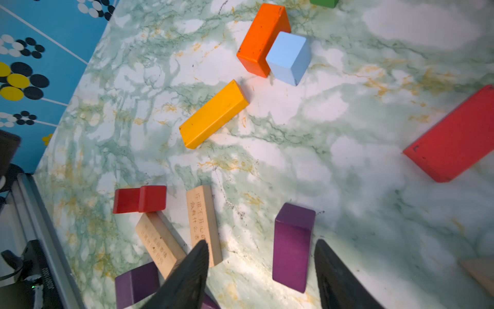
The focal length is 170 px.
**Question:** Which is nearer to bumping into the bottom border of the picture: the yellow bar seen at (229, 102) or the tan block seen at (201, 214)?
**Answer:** The tan block.

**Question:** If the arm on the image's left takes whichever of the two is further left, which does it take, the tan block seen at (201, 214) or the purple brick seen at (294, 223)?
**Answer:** The tan block.

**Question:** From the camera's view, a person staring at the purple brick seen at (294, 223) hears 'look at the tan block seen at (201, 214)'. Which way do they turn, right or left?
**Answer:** Left.

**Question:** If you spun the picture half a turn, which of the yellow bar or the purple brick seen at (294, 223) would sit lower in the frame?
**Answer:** The yellow bar.

